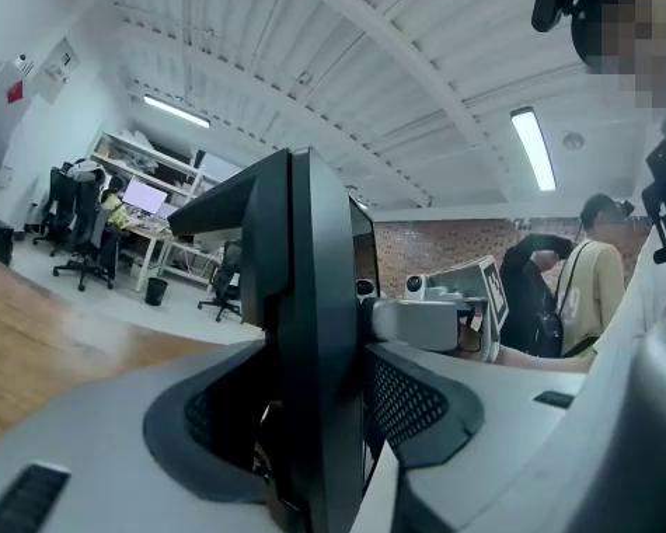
<question>Checking: how far is the point at (394,291) from my camera right now? I need it in feet. Leave out the unit.</question>
<answer>11.8</answer>
<question>For this image, determine the depth of the point at (229,65). I need it in feet. Leave out the unit.</question>
<answer>4.9</answer>
<question>camera distance: the point at (344,108) less than the point at (418,243)?</question>
<answer>Yes.</answer>
<question>Range to the point at (125,248)? I need it in feet. Leave out the unit.</question>
<answer>7.6</answer>
<question>In the actual world, the point at (125,248) is how far from the point at (418,243)? I need it in feet. Leave out the unit.</question>
<answer>15.3</answer>
<question>Guess how far the point at (415,159) is from the lens. I need it in feet. Leave out the unit.</question>
<answer>8.3</answer>
<question>How far into the scene is the point at (488,174), counting from the camera? I need it in feet. Leave out the unit.</question>
<answer>7.4</answer>
